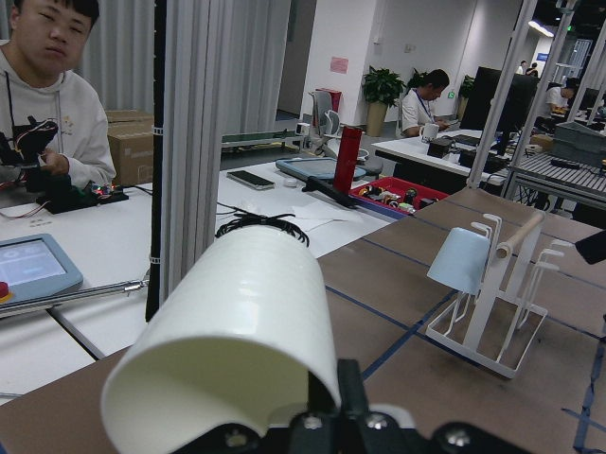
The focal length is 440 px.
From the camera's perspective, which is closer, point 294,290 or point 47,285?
point 294,290

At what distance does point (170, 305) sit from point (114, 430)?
0.041m

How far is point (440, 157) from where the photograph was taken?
2239mm

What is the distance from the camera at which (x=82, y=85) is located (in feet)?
4.464

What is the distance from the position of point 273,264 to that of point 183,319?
4.4 centimetres

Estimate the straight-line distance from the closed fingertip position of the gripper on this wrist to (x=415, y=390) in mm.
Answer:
438

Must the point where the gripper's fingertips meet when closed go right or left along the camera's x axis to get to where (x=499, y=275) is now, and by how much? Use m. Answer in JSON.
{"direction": "right", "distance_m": 0.240}

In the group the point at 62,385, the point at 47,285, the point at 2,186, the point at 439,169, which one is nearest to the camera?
the point at 62,385

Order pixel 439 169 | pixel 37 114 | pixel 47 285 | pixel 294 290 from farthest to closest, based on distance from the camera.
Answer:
pixel 439 169
pixel 37 114
pixel 47 285
pixel 294 290

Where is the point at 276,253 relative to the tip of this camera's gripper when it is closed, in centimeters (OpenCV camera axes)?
(-2.4, -4.8, 1.5)

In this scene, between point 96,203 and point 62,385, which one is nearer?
point 62,385

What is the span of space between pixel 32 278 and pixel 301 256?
70.5 cm

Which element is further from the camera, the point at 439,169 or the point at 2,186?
the point at 439,169

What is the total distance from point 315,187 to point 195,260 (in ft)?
3.066

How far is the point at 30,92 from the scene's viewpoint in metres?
1.221

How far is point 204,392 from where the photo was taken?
0.525ft

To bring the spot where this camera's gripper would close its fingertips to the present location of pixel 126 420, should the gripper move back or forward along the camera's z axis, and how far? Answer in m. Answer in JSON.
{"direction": "back", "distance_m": 0.021}

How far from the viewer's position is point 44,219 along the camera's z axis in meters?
1.000

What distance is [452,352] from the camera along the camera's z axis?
636mm

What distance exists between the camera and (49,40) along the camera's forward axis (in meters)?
1.083

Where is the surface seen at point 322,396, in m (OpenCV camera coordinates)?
(0.005, 0.050, 0.130)

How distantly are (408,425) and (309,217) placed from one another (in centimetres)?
113.3

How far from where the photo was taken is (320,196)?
4.651 feet

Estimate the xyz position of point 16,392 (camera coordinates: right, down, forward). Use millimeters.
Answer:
(-364, 206, 551)

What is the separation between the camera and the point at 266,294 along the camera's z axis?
0.466 feet

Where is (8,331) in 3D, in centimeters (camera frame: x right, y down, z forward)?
(-43.8, 15.2, 64.7)

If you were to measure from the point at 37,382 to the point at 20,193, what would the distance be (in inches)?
26.23
